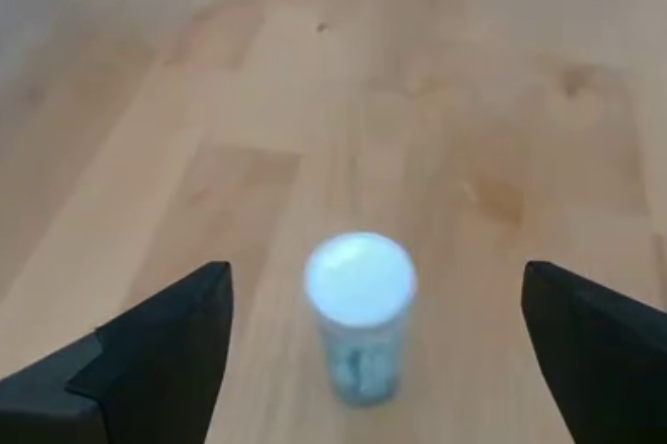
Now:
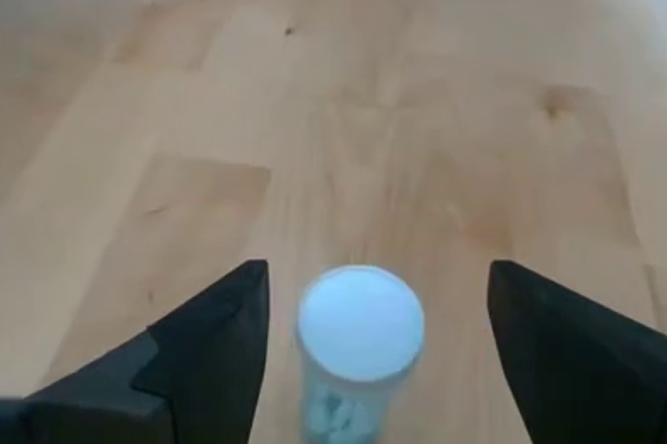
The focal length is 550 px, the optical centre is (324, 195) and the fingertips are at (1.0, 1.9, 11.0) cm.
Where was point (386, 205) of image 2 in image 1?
[405, 184]
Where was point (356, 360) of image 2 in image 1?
[355, 308]
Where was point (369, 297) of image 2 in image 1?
[365, 256]
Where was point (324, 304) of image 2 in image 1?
[327, 265]
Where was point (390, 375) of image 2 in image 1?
[387, 321]
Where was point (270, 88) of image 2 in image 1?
[303, 81]
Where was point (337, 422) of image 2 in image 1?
[362, 376]
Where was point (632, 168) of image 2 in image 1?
[650, 142]
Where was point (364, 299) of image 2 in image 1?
[361, 258]
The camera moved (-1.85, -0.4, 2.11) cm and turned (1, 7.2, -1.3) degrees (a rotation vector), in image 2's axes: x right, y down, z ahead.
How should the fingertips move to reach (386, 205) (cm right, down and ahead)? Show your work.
Same point in image 1: (405, 184)
Lens distortion: small
Without the rotation = (405, 184) rotated by (-1, -7.2, 1.3) degrees = (335, 195)
Disparity in x = 335 - 386 = -51 px
Pixels from centre = 335 - 324 = 11 px
Depth = (focal length * move right - pixels from centre * move ahead) / disparity = (550 * (-1.85) - 11 * 2.11) / (-51) = (-1017.5 - 23.21) / (-51) = -1040.71 / (-51) = 20.4 cm
Right of the camera = (x - centre x) * depth / focal length = (386 - 324) * 20.4 / 550 = 2.3 cm
Down from the camera = (y - centre y) * depth / focal length = (205 - 195) * 20.4 / 550 = 0.4 cm
From the fingertips = (right, down, depth) - fingertips = (2.3, 0.4, 20.4) - (1.0, 1.9, 11.0) = (1.3, -1.5, 9.4) cm
Between the fingers? no
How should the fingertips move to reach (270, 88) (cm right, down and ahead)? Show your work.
Same point in image 1: (303, 81)
Lens distortion: small
Without the rotation = (303, 81) rotated by (-1, -7.2, 1.3) degrees = (236, 88)
Disparity in x = 236 - 270 = -34 px
Pixels from centre = 236 - 324 = -88 px
Depth = (focal length * move right - pixels from centre * move ahead) / disparity = (550 * (-1.85) - (-88) * 2.11) / (-34) = (-1017.5 - (-185.68)) / (-34) = -831.82 / (-34) = 24.5 cm
Right of the camera = (x - centre x) * depth / focal length = (270 - 324) * 24.5 / 550 = -2.4 cm
Down from the camera = (y - centre y) * depth / focal length = (88 - 195) * 24.5 / 550 = -4.8 cm
From the fingertips = (right, down, depth) - fingertips = (-2.4, -4.8, 24.5) - (1.0, 1.9, 11.0) = (-3.4, -6.7, 13.5) cm
Between the fingers? no
